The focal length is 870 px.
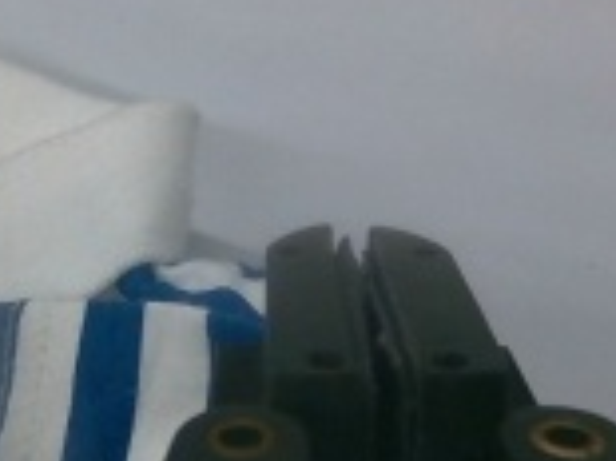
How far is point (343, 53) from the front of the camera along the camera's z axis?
215 millimetres

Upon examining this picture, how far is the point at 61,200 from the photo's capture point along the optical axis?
0.459 feet

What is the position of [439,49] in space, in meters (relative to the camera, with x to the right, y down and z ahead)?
(0.031, -0.044, 0.211)

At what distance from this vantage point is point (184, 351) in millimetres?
103

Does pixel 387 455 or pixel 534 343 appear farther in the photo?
pixel 534 343

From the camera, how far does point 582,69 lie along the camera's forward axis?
0.654 ft

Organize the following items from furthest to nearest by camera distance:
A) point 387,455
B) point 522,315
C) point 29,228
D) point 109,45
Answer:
point 109,45, point 522,315, point 29,228, point 387,455

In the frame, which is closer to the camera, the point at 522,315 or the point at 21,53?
the point at 522,315

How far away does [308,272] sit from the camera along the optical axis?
0.316 ft

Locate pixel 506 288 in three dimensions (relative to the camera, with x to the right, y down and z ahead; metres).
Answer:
(0.038, 0.011, 0.167)

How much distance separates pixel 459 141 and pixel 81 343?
110mm

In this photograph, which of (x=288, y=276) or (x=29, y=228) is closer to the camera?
(x=288, y=276)

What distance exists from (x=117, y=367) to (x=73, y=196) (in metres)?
0.045

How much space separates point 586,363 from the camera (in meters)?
0.155

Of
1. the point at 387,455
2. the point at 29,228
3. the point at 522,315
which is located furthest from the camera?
the point at 522,315

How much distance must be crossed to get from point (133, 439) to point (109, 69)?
0.147 metres

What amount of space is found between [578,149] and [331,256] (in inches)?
4.00

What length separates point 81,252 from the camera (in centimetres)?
13.5

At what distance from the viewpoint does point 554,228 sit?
0.174m

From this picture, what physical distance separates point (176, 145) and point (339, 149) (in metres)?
0.053

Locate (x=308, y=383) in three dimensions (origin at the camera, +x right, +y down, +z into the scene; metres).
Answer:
(0.000, 0.014, 0.077)

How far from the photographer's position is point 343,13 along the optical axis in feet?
0.737
